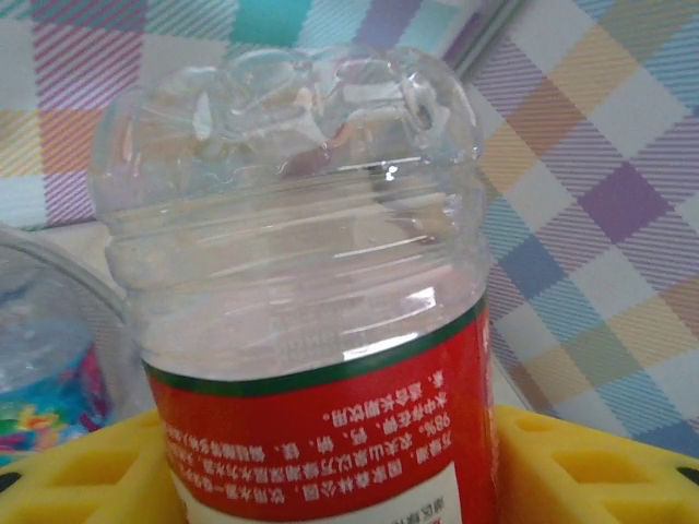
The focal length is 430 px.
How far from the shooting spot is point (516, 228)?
743mm

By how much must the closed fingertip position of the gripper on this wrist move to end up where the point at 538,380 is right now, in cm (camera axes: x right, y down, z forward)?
(35.7, 17.9, 68.6)

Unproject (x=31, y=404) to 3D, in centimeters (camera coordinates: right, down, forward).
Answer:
(-13.5, 6.1, 18.3)

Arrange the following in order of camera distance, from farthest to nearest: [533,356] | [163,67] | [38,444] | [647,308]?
[533,356]
[647,308]
[163,67]
[38,444]

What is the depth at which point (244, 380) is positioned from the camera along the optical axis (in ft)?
0.182

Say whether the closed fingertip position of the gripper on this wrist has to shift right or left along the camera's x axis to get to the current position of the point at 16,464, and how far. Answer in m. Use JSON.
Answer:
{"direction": "left", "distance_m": 0.051}

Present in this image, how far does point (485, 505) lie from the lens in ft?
0.219

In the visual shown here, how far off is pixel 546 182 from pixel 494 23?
0.261 m

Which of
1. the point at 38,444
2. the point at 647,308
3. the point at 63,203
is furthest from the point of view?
the point at 647,308

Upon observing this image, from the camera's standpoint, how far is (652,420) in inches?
25.86

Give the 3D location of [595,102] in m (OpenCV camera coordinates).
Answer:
(0.364, -0.233, 0.612)

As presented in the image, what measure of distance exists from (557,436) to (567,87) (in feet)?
2.292

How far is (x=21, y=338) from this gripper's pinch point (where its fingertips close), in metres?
0.178

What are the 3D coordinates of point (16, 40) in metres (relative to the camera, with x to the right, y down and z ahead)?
(-0.265, -0.181, 0.345)

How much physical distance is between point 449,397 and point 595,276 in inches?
28.23

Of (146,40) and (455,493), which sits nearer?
(455,493)

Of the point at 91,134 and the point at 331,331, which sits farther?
the point at 91,134

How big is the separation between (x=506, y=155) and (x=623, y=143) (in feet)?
0.569

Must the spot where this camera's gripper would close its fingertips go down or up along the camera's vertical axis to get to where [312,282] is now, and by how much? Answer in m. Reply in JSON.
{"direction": "up", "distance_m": 0.032}

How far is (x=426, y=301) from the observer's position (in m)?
0.063

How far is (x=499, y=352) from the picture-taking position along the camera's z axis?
2.704 ft

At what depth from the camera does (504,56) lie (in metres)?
0.687

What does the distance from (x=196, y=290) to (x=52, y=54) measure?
1.384ft

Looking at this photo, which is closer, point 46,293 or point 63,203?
point 46,293

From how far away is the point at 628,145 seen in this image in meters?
0.596

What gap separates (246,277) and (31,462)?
0.044 m

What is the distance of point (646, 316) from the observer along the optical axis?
2.066 feet
